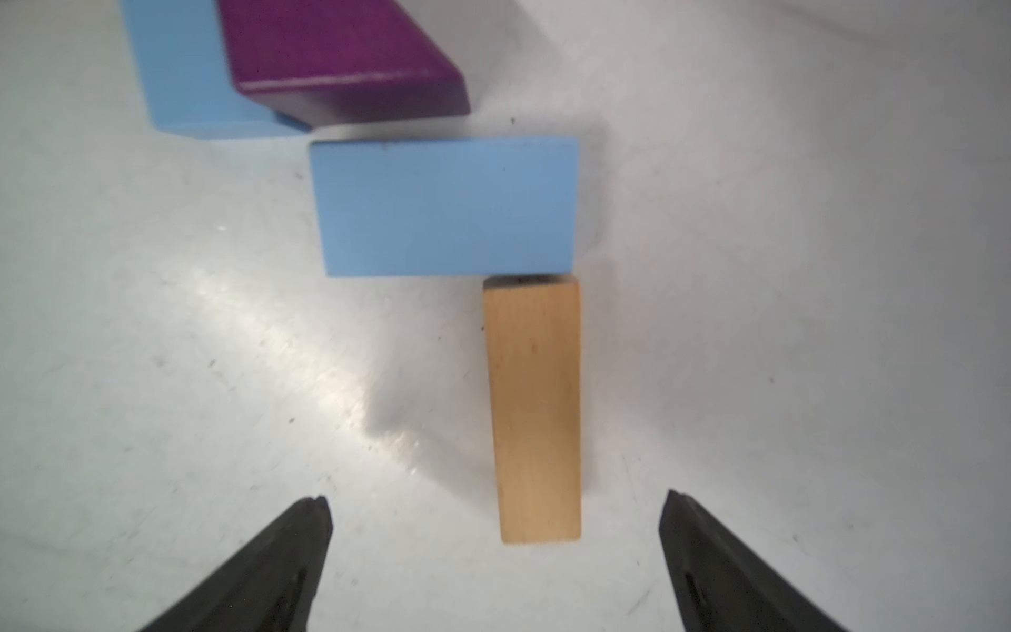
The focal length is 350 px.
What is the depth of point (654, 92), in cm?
8.8
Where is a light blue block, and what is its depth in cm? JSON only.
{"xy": [426, 207], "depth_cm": 7.9}
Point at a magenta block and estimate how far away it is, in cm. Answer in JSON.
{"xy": [331, 62], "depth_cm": 6.1}
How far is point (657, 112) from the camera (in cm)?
8.9
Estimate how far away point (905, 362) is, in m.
0.11
